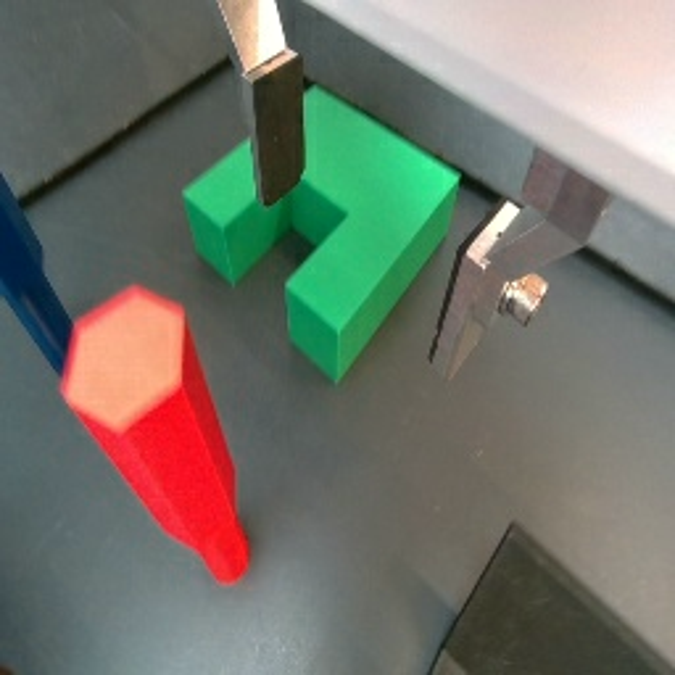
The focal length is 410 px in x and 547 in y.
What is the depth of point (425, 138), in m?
0.261
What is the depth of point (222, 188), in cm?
20.4
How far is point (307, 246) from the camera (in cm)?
22.9
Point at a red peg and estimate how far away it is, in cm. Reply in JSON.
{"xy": [133, 375], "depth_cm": 7.3}
